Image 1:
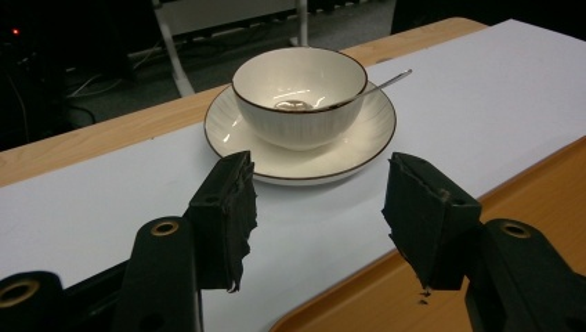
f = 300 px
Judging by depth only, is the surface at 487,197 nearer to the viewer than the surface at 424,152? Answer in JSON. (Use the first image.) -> {"answer": true}
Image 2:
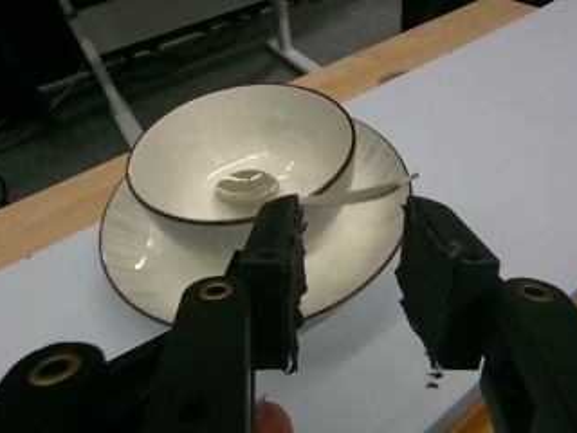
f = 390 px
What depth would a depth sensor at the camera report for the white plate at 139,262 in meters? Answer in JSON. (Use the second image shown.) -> {"answer_m": 0.228}
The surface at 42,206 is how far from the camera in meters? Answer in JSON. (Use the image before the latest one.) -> {"answer_m": 0.261}
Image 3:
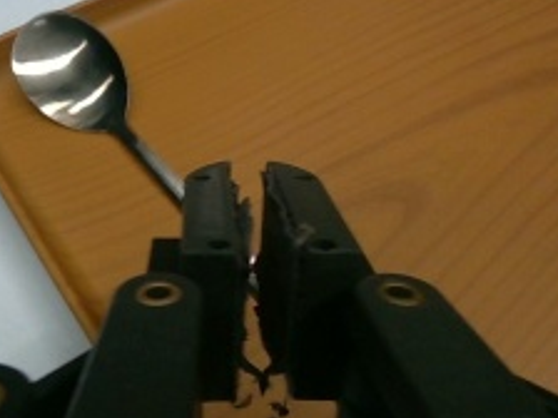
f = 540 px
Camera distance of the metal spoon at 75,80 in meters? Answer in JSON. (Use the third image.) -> {"answer_m": 0.188}
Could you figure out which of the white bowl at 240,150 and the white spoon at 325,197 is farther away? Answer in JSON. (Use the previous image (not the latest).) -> {"answer": "white bowl"}
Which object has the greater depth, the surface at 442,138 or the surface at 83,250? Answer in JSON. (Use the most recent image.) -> {"answer": "surface at 442,138"}
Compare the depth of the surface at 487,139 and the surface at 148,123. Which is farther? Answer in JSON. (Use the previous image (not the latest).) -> {"answer": "surface at 148,123"}
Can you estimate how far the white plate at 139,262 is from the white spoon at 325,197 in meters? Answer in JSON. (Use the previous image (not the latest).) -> {"answer_m": 0.120}
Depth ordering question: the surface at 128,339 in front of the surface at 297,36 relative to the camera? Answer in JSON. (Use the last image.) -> {"answer": true}
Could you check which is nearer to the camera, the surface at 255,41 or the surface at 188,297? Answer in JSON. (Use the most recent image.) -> {"answer": "surface at 188,297"}
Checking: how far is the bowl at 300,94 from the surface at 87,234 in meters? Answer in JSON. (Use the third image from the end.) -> {"answer_m": 0.226}
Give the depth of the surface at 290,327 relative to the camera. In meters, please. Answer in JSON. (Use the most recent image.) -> {"answer_m": 0.084}
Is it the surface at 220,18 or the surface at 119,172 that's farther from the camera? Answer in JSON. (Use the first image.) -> {"answer": "surface at 220,18"}
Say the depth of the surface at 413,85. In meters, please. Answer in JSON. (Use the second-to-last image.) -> {"answer_m": 0.345}
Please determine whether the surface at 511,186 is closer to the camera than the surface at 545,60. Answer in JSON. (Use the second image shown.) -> {"answer": true}
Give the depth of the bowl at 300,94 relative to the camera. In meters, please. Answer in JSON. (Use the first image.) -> {"answer_m": 0.309}
